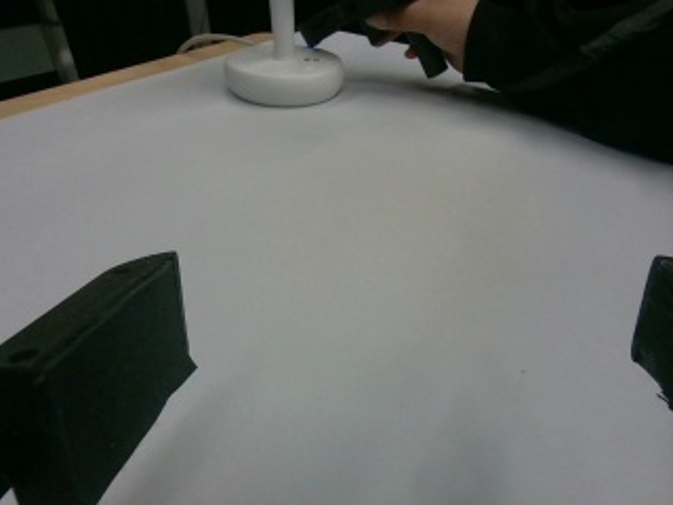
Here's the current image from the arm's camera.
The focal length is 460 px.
**Question:** the camera and pixel (617, 203) less than 70 centimetres apart? Answer in JSON.
**Answer:** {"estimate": true}

**Question:** is the camera less than 20 centimetres away from pixel (394, 32)
Answer in JSON.
**Answer:** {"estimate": false}

**Question:** Give an estimate of the distance between pixel (610, 285) and pixel (617, 203). Give it in cm. Answer in JSON.
**Answer:** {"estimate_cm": 10.1}

**Question:** Of the two, pixel (205, 142) and pixel (99, 455), which is closest to the camera? Answer in JSON.
**Answer:** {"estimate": "pixel (99, 455)"}

